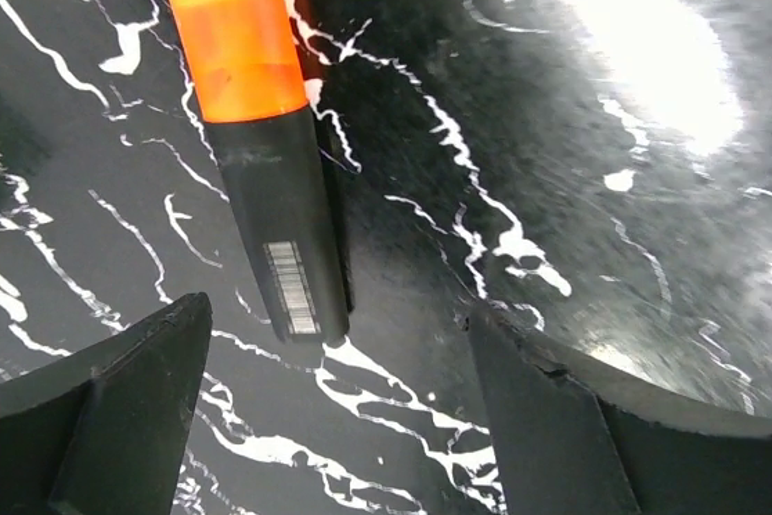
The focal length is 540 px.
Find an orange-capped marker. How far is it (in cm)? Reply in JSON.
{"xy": [228, 11], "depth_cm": 11.7}
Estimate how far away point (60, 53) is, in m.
0.14
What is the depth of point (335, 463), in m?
0.21
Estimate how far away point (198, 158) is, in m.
0.15
